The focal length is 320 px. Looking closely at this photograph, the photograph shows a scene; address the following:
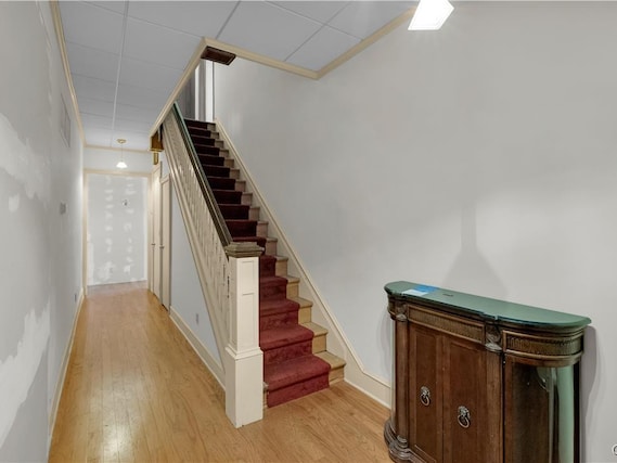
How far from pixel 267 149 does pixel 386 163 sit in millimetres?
1948

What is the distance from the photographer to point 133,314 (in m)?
4.73

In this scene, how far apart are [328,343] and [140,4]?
9.28 ft

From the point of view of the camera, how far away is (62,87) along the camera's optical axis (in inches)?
105

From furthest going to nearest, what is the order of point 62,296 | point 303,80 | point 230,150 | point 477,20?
point 230,150 → point 303,80 → point 62,296 → point 477,20

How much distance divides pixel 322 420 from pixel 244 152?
11.3ft

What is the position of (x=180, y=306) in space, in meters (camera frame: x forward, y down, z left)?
(4.11, 0.95, 1.63)

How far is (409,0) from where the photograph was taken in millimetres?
2027

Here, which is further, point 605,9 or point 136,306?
point 136,306

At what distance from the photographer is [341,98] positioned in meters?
2.76

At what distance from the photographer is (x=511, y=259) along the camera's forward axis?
172cm

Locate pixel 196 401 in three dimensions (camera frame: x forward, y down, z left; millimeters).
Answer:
(2437, 1284, 843)

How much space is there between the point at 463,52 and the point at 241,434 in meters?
2.70

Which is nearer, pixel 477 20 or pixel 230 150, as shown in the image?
pixel 477 20

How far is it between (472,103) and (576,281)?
106 cm

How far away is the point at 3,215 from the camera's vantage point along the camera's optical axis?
3.62 feet

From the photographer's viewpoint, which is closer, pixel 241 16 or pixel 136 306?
pixel 241 16

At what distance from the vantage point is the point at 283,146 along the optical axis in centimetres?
359

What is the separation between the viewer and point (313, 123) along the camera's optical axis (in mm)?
3106

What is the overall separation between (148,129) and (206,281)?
3.06 meters

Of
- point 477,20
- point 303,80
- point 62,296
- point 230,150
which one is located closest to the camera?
point 477,20

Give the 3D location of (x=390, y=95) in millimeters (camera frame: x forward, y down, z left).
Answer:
(2327, -969, -588)

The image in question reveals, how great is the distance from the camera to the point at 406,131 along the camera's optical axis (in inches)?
87.8
